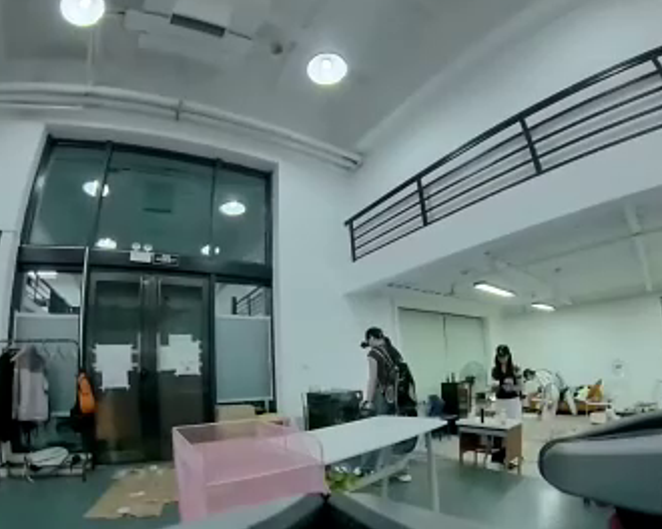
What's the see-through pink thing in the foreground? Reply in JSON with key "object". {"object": "box"}
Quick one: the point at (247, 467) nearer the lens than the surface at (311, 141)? Yes.
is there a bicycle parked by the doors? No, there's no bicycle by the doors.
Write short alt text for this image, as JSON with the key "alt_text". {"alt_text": "Wide view of a high-ceilinged white room with tall dark-framed doors, a railed upper level and a few people working near tables."}
